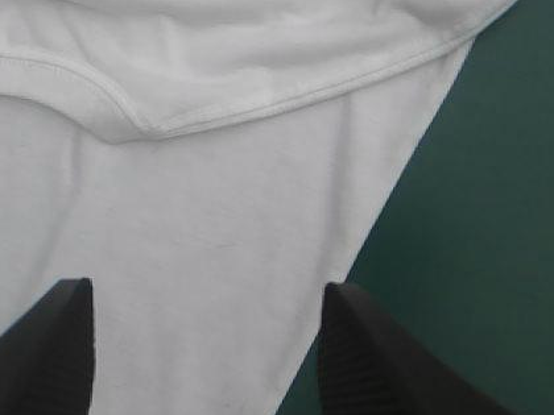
* **the T-shirt seen at (108, 200) depth:** 31.4 centimetres
* **the T-shirt seen at (108, 200) lateral position vs fingertips:** Left: 4.5 centimetres
